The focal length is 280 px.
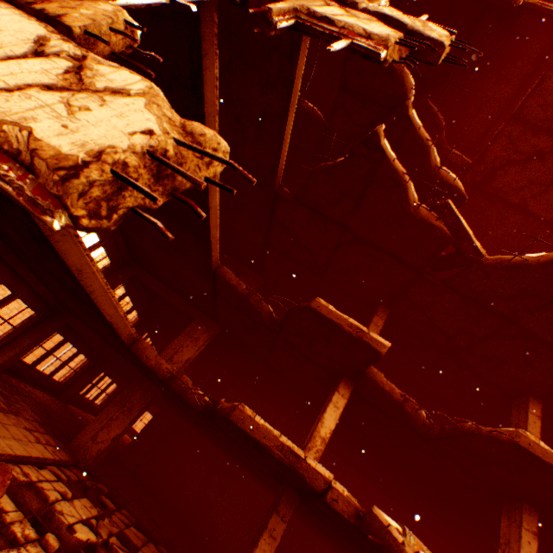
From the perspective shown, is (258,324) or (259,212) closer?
(258,324)

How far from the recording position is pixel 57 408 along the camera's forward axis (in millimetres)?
11125

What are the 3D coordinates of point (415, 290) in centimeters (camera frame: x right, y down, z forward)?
(418, 43, 834)

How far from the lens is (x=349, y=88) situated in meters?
8.26

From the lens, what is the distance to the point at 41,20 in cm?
150

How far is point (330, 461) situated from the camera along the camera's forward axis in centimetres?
1327

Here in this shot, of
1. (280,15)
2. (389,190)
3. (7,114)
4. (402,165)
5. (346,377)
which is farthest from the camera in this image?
(402,165)

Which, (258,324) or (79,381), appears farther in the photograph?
(79,381)

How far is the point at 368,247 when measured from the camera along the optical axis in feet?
27.4

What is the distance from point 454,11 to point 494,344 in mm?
10114

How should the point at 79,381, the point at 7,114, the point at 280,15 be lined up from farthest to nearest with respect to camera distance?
the point at 79,381
the point at 280,15
the point at 7,114

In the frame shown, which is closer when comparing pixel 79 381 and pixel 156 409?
pixel 79 381

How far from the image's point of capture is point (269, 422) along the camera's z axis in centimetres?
1384

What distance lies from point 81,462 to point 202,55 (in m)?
10.5

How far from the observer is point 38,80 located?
3.54 ft

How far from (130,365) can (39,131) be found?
1042cm

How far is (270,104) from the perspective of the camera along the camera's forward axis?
283 inches

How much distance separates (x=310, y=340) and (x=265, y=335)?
6.53ft

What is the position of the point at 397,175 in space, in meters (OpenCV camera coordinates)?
(2.86, -2.39, 6.55)

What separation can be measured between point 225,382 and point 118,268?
304 inches

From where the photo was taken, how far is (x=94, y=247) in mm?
10250

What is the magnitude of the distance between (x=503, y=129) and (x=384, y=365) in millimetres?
9574

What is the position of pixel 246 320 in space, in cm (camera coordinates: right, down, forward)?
(-100, 147, 929)
